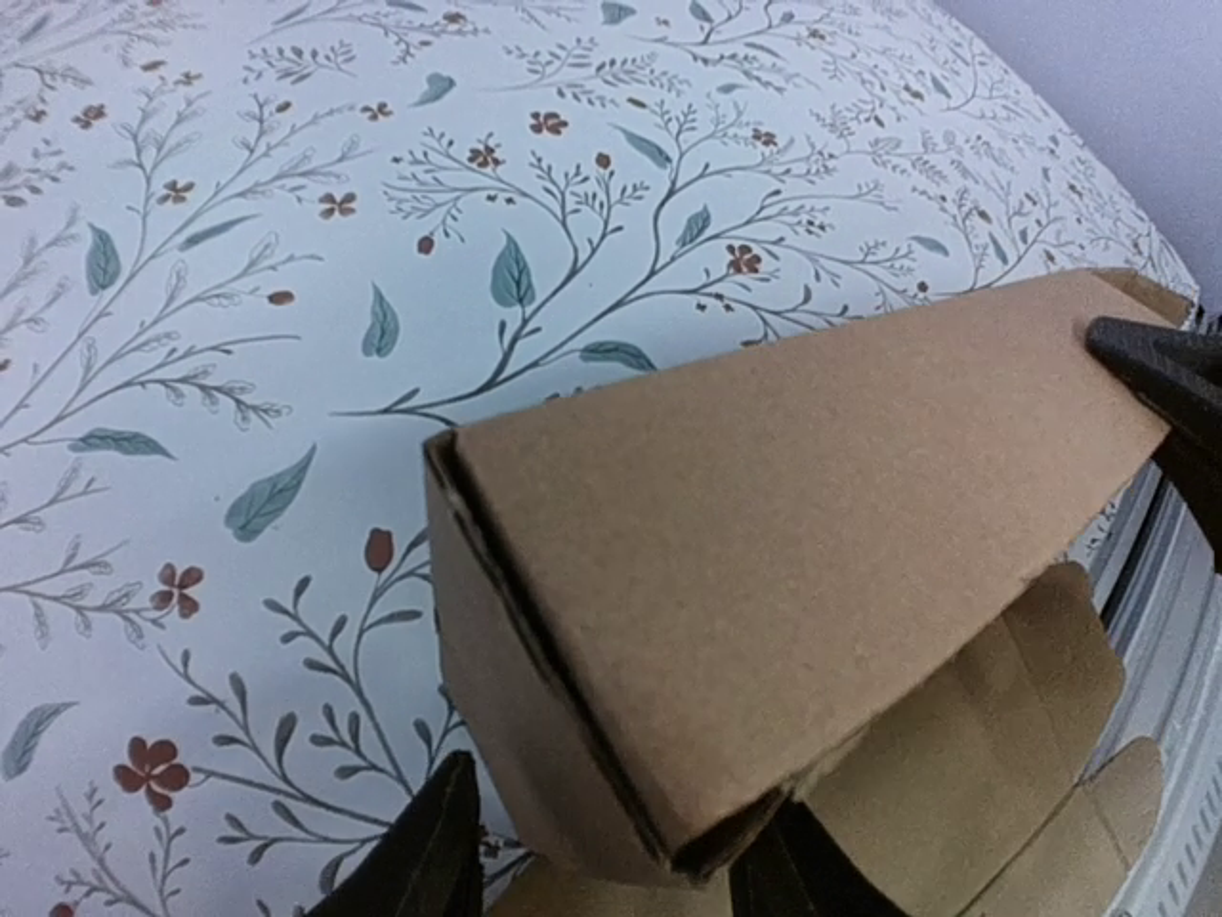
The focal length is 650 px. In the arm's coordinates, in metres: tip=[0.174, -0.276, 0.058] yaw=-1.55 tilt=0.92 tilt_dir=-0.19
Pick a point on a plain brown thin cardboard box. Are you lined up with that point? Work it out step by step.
Plain brown thin cardboard box: at (701, 564)
Where the gripper would land if lowered straight down: (541, 771)
Error right in the image ≈ -0.004 m
Error up in the image ≈ 0.024 m
Image right, in the arm's axes = (cos(yaw), sin(yaw)) = (cos(-1.55), sin(-1.55)) = (0.021, -1.000)
Image up, in the arm's axes = (-sin(yaw), cos(yaw)) = (1.000, 0.021)
Move = error right * image right + error up * image up = -0.004 * (0.021, -1.000) + 0.024 * (1.000, 0.021) = (0.024, 0.005) m
Goal = tip + move = (0.174, -0.276) + (0.024, 0.005) = (0.198, -0.271) m
Length of the move = sqrt(0.024^2 + 0.005^2) = 0.025 m
Lined up (within 0.02 m)? 0.025 >= 0.02, so no
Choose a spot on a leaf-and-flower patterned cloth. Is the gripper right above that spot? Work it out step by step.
Leaf-and-flower patterned cloth: at (312, 234)
Where the gripper would land if lowered straight down: (541, 771)
Error right in the image ≈ -0.084 m
Error up in the image ≈ 0.153 m
Image right, in the arm's axes = (cos(yaw), sin(yaw)) = (cos(-1.55), sin(-1.55)) = (0.021, -1.000)
Image up, in the arm's axes = (-sin(yaw), cos(yaw)) = (1.000, 0.021)
Move = error right * image right + error up * image up = -0.084 * (0.021, -1.000) + 0.153 * (1.000, 0.021) = (0.151, 0.087) m
Goal = tip + move = (0.174, -0.276) + (0.151, 0.087) = (0.325, -0.189) m
Length of the move = sqrt(0.151^2 + 0.087^2) = 0.174 m
Lined up (within 0.02 m)? 0.174 >= 0.02, so no
